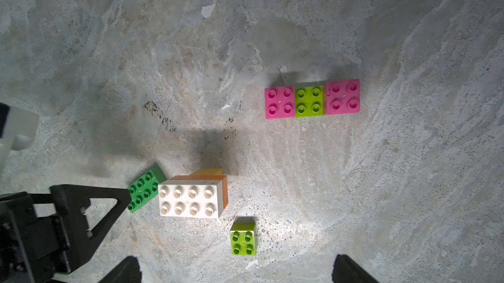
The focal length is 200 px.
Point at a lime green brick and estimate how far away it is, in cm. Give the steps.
Pixel: (243, 237)
Edges: (230, 239), (255, 238)
Span in pixels = sqrt((255 - 230)**2 + (239 - 238)**2) = 25 px
Real span ~ 3.2 cm
Depth = focal length * real span / span in pixels = 200 * 3.2 / 25 = 25.6 cm
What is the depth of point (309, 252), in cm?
26.6
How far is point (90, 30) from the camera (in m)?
0.29
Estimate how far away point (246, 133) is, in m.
0.26
